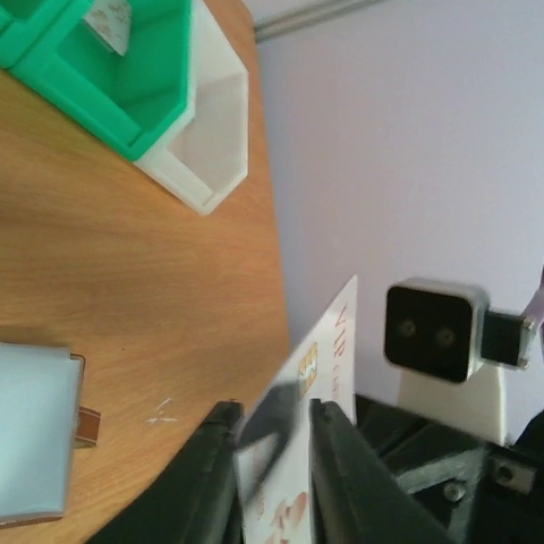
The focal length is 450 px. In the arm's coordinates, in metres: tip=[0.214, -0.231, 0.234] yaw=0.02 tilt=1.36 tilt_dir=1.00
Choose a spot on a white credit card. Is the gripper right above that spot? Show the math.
White credit card: pixel (279, 516)
Where the gripper would land: (272, 426)
Offset right in the picture: about 0.024 m
Offset up in the picture: about -0.017 m
Picture right, in the arm's axes = (cos(yaw), sin(yaw)) = (cos(0.02), sin(0.02)) = (1.000, 0.020)
Picture up, in the arm's axes = (-sin(yaw), cos(yaw)) = (-0.020, 1.000)
Move = offset right * picture right + offset up * picture up = 0.024 * (1.000, 0.020) + (-0.017) * (-0.020, 1.000) = (0.024, -0.017) m
Target = tip + move = (0.214, -0.231) + (0.024, -0.017) = (0.238, -0.248) m
Distance to move = sqrt(0.024^2 + (-0.017)^2) = 0.029 m
Lined up (within 0.02 m)? 0.029 >= 0.02, so no
